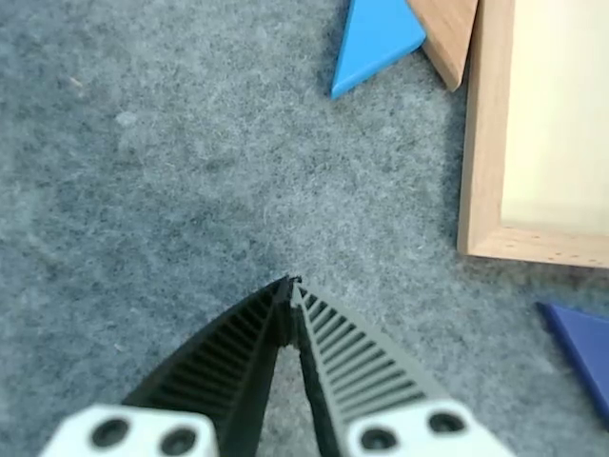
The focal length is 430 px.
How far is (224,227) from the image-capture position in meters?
0.14

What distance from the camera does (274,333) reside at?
0.366 ft

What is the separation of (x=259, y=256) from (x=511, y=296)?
8.0 cm

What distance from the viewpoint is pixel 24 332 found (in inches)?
5.18

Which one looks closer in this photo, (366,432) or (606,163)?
(366,432)

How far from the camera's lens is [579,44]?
0.14 m

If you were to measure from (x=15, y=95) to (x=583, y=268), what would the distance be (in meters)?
0.19

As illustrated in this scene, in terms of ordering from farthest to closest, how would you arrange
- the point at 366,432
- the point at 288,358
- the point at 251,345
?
the point at 288,358 → the point at 251,345 → the point at 366,432

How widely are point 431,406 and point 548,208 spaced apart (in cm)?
9.0

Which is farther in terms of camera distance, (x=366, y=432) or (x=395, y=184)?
(x=395, y=184)

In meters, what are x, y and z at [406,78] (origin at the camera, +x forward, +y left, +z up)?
(0.138, -0.033, 0.048)

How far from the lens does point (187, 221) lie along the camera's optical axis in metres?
0.14

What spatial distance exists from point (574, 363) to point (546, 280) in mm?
27

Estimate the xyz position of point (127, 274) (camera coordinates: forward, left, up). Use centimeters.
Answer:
(13.3, 5.5, -1.4)

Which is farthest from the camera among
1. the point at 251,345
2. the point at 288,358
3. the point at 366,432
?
the point at 288,358

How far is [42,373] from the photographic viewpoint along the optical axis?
13.1cm

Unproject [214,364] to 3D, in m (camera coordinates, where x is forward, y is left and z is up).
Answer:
(0.092, 0.019, -0.029)

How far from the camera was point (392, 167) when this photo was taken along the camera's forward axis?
0.14m

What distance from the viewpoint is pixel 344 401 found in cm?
7.9

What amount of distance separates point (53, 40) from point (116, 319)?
0.293ft

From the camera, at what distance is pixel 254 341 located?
4.05 inches

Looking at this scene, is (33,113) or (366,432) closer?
(366,432)

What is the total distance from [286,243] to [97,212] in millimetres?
59
